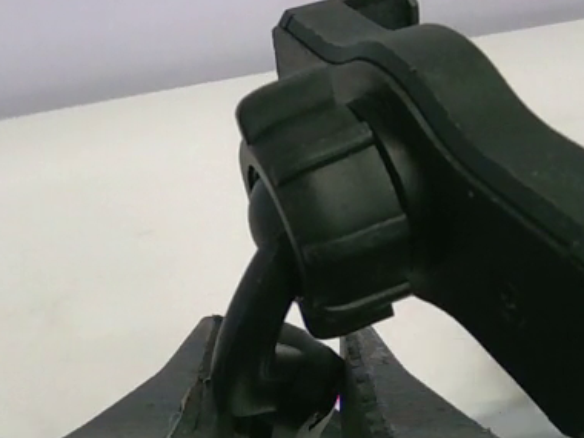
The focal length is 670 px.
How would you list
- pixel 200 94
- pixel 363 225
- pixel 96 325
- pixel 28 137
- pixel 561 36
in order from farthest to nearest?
pixel 561 36, pixel 200 94, pixel 28 137, pixel 96 325, pixel 363 225

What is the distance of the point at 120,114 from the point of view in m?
0.636

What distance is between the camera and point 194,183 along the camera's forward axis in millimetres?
570

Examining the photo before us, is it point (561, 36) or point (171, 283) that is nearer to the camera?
point (171, 283)

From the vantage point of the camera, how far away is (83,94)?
0.657 meters

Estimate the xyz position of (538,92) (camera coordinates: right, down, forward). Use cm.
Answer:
(24.5, -12.4, 66.4)

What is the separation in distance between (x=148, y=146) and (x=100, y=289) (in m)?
0.164

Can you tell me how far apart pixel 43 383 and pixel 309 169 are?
40.5 centimetres

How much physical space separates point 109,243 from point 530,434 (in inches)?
13.11

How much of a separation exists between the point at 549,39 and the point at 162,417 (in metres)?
0.747

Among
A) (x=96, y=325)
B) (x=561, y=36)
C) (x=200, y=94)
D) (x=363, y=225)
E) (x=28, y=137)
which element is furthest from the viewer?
(x=561, y=36)

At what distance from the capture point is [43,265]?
0.506 metres

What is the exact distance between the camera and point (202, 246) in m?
0.520

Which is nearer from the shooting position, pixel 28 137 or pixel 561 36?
pixel 28 137

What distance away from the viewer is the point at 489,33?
2.449 ft

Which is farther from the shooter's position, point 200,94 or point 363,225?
point 200,94

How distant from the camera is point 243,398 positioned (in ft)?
0.372

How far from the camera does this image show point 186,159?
591 mm

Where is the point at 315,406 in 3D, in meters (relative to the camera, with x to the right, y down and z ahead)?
(0.004, 0.035, 0.122)

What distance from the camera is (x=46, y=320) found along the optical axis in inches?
18.53

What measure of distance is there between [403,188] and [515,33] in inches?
28.59

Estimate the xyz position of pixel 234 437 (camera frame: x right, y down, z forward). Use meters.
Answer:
(-0.010, 0.037, 0.112)

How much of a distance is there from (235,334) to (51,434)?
354 millimetres
